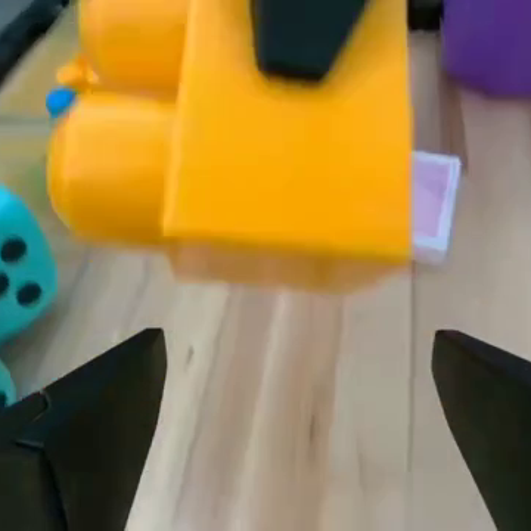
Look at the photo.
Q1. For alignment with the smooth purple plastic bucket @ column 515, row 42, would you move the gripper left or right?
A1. Right.

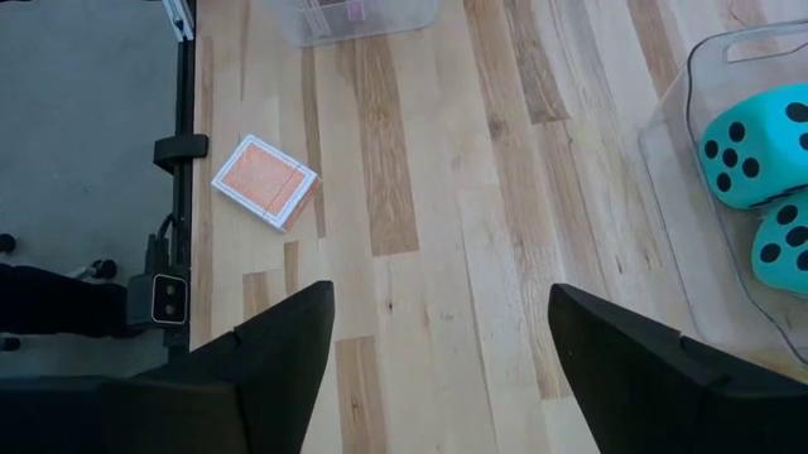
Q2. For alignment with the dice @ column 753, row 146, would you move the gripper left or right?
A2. Right.

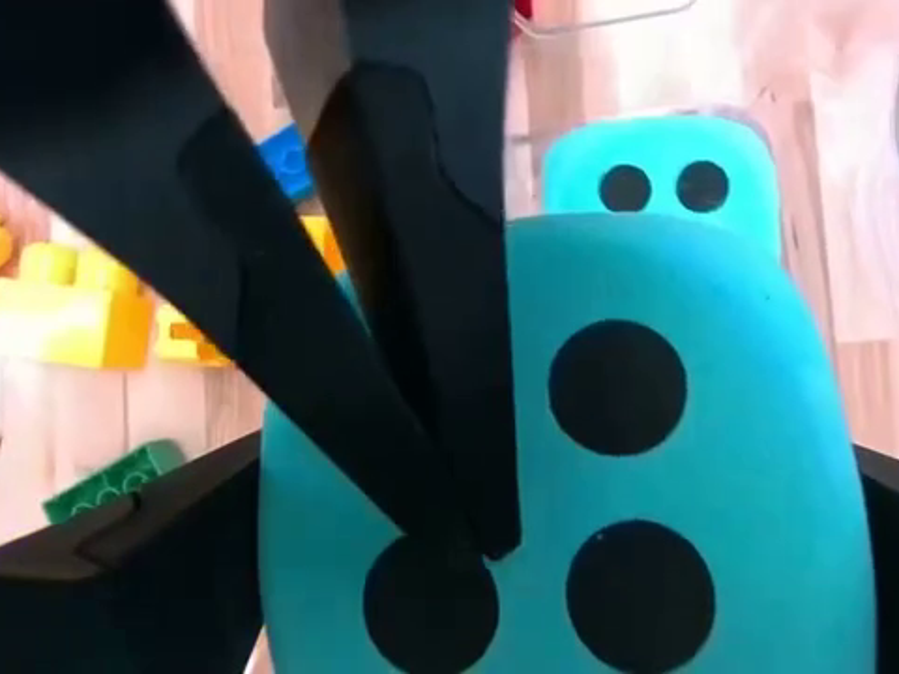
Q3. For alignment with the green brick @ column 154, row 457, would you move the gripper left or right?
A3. Left.

